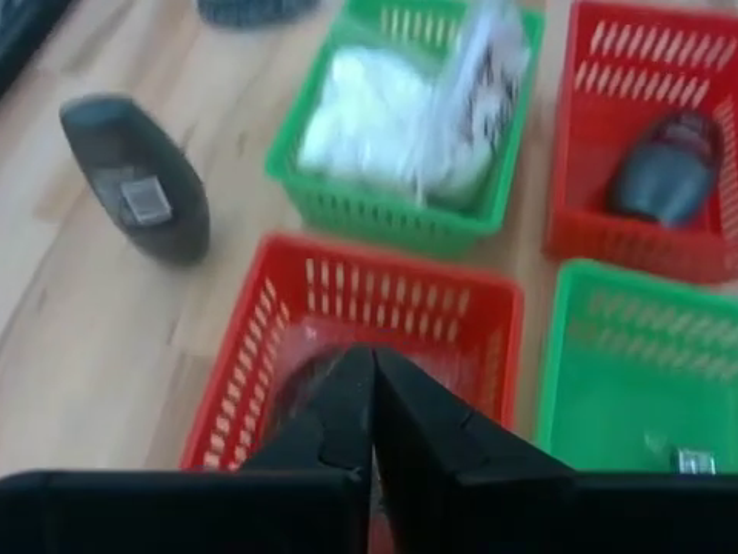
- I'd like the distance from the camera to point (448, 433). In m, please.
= 0.068
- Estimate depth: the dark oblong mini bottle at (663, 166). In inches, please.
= 10.1
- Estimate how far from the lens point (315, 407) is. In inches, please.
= 2.9
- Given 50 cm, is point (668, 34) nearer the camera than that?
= yep
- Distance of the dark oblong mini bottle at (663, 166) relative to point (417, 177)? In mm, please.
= 126
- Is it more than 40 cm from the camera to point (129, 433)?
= nope
